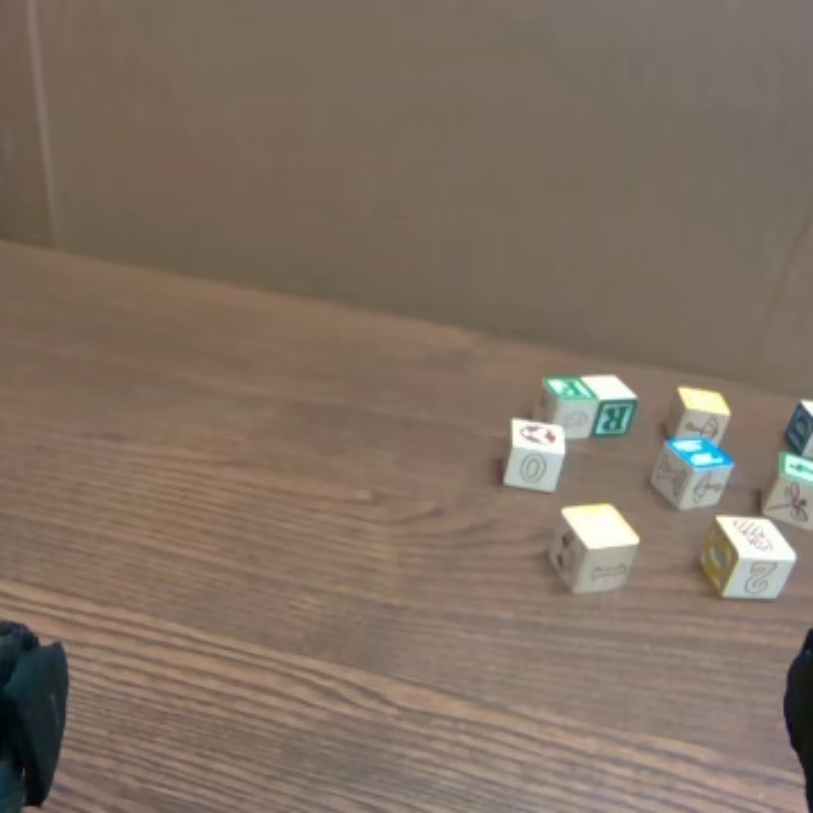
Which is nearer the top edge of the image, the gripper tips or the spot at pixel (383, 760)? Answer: the gripper tips
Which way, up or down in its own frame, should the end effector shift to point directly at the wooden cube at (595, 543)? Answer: down
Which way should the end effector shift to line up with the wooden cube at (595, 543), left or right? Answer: right
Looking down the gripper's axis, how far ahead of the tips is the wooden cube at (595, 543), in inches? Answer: 8.4
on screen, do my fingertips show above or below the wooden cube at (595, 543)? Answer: below
